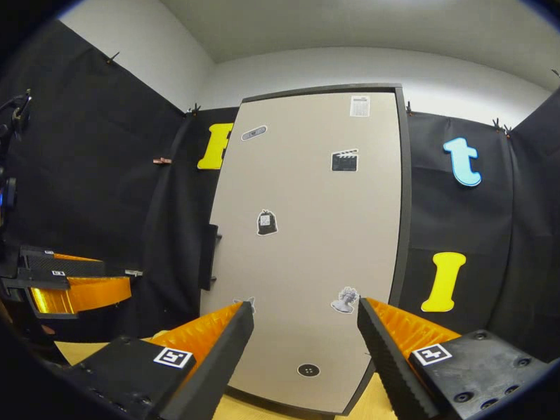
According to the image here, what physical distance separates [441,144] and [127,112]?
1.431m

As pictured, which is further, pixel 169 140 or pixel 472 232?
pixel 169 140

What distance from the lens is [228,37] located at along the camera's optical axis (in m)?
1.211

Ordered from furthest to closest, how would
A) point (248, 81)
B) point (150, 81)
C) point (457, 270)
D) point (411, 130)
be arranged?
point (248, 81), point (150, 81), point (411, 130), point (457, 270)

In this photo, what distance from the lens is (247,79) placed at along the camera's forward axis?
4.421 ft

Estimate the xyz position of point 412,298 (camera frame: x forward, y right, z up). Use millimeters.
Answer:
(696, 495, -394)

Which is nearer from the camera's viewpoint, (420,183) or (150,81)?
(420,183)

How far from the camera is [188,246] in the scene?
907 millimetres

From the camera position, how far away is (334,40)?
1.246m

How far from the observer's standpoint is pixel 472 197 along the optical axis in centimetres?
67.6

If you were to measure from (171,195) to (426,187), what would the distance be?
3.653 ft

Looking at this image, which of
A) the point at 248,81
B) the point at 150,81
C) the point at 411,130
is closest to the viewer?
the point at 411,130

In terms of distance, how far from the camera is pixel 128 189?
849 millimetres

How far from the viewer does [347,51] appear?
1286 millimetres

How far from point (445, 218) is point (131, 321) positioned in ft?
4.875

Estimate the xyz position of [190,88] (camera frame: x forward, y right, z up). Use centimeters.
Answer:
(127.9, -65.9, 95.4)

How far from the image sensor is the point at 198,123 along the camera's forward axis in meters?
1.034

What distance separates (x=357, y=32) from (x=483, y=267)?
1.907 metres

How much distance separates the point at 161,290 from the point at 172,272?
0.123 m

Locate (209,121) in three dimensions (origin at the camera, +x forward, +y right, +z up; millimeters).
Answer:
(1021, -369, 498)

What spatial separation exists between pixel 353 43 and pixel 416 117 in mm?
1124

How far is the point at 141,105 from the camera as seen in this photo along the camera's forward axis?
842 millimetres
